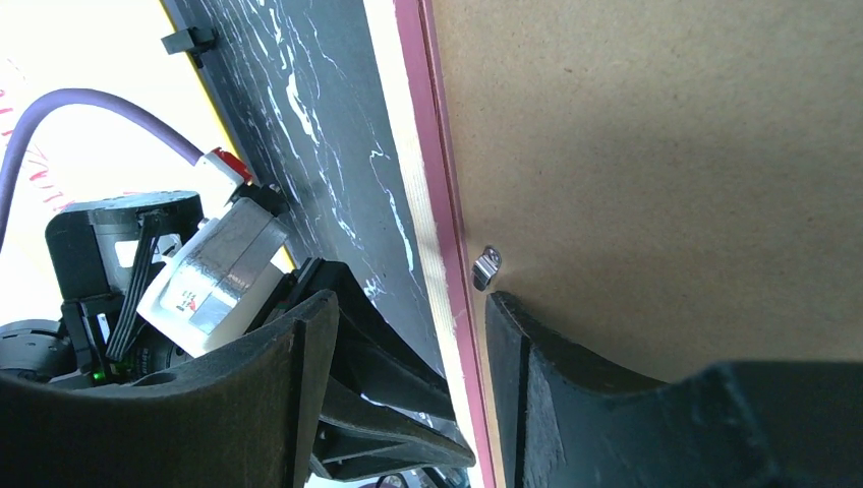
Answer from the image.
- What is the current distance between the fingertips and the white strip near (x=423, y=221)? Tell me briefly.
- 2.7 centimeters, roughly.
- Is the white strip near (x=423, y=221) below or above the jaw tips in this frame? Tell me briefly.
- The white strip near (x=423, y=221) appears above the jaw tips in the frame.
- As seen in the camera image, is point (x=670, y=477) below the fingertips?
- Yes.
